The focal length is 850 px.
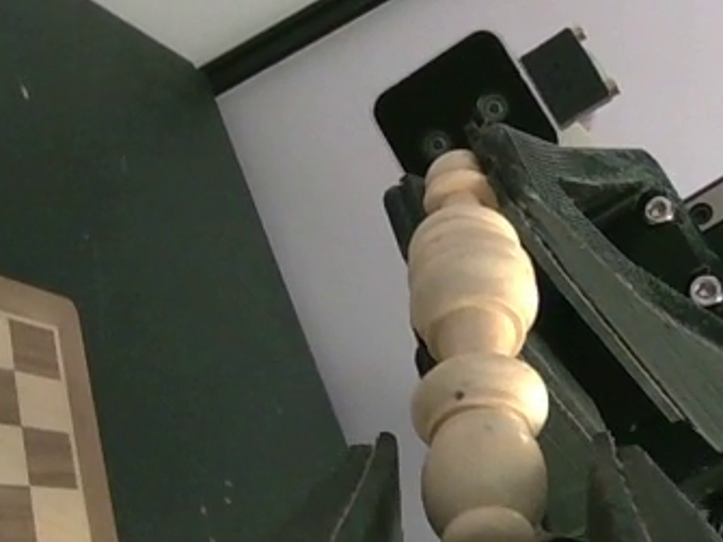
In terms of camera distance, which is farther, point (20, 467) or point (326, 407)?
point (326, 407)

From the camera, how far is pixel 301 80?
0.975m

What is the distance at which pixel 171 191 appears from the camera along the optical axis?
748 mm

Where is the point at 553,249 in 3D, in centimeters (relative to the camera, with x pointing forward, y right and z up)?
(12.8, 2.9, 0.3)

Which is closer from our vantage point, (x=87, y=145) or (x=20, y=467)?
(x=20, y=467)

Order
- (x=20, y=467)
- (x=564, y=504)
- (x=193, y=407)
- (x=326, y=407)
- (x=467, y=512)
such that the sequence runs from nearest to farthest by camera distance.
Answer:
(x=467, y=512) < (x=564, y=504) < (x=20, y=467) < (x=193, y=407) < (x=326, y=407)

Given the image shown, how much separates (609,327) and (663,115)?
0.739 m

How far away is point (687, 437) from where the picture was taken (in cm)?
16.1

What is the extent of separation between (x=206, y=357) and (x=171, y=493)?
0.133 metres

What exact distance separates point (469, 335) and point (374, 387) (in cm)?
79.3

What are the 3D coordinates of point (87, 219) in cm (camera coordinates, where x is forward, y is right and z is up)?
(61.6, -18.6, 3.7)

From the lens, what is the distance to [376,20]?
0.949 m

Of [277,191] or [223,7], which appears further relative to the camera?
[277,191]

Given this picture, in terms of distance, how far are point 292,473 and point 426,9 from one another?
0.516m

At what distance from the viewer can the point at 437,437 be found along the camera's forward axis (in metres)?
0.088

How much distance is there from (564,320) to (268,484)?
21.39 inches

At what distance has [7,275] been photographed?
1.706 feet

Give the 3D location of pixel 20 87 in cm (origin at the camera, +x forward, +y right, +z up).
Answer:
(61.8, -23.4, 12.9)

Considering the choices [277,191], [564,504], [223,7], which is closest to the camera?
[564,504]

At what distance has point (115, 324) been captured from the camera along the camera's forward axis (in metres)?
0.591

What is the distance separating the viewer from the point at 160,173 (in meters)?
0.747

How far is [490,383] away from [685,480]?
9.5cm

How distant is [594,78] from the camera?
0.223 metres
